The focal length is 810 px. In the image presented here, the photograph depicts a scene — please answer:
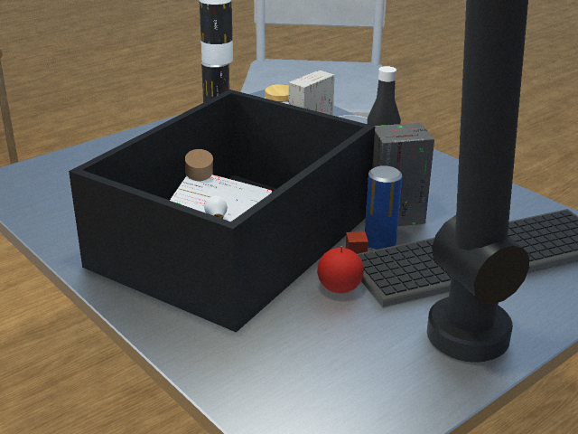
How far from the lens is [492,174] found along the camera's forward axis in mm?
972

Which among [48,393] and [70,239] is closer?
[70,239]

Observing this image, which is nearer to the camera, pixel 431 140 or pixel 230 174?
pixel 431 140

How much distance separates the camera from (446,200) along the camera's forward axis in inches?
58.61

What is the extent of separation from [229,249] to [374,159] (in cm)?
39.7

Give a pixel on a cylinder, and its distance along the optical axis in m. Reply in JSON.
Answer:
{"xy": [199, 165], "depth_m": 1.327}

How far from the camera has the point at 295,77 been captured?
256.6 centimetres

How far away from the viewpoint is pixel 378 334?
1.15 meters

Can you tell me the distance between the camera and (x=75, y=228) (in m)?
1.39

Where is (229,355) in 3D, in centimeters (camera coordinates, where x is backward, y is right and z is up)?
(-110.4, -8.0, -18.8)

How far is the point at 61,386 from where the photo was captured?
2.00 meters

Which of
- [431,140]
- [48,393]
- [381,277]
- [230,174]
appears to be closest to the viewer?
[381,277]

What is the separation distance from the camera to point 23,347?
212.2 centimetres

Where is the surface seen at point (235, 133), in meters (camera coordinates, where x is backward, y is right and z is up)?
(-1.514, -0.100, 0.155)

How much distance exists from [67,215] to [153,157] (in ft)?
0.69

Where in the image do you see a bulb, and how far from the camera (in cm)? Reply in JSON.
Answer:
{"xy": [216, 206], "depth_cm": 118.6}

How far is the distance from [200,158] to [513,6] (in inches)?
24.49

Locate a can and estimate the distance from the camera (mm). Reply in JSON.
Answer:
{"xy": [383, 206], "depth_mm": 1289}

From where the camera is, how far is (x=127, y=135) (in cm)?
172.5

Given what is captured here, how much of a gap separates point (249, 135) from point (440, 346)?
0.58 metres

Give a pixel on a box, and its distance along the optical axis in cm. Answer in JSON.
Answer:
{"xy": [411, 162], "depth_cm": 134.7}
